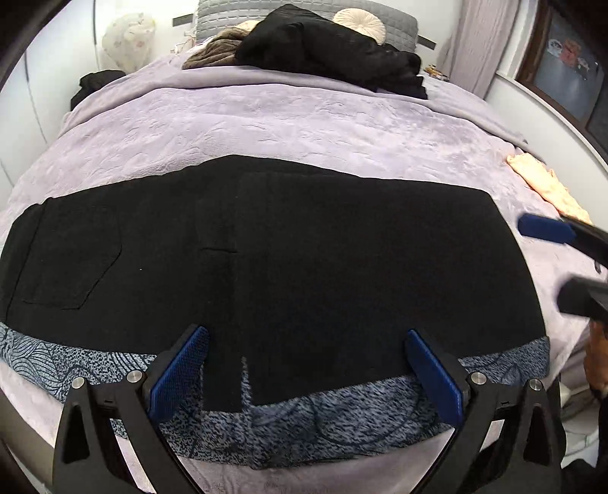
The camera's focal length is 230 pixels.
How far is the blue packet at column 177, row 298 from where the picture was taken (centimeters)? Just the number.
No blue packet visible
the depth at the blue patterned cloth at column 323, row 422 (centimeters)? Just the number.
9.0
